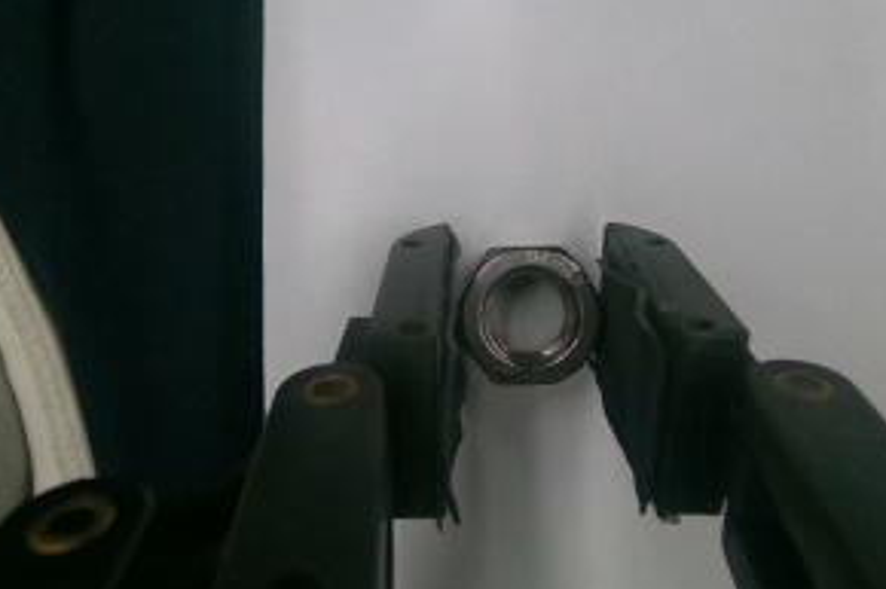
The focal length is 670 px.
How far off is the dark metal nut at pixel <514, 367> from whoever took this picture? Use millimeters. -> Somewhere near 86mm.
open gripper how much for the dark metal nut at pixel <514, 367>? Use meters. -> Roughly 0.018m.
